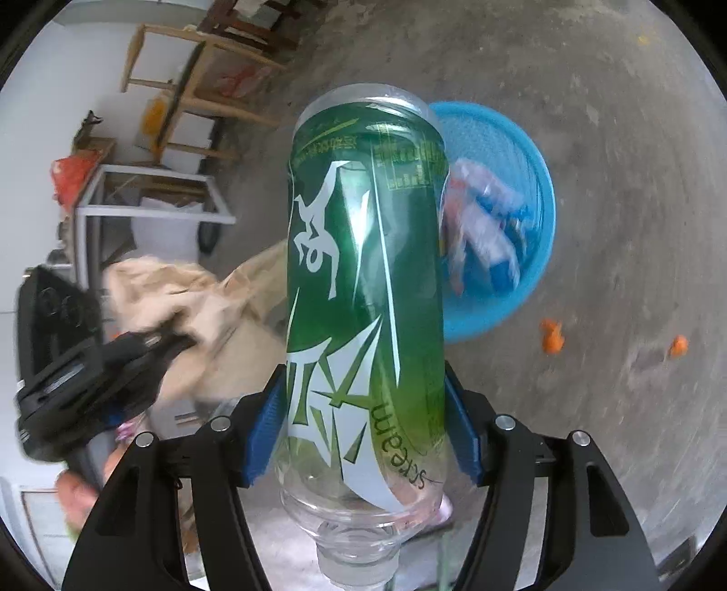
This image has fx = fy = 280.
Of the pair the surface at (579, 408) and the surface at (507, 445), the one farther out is the surface at (579, 408).
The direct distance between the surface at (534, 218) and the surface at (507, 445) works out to 20.5 cm.
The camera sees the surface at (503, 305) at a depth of 22.1 cm.
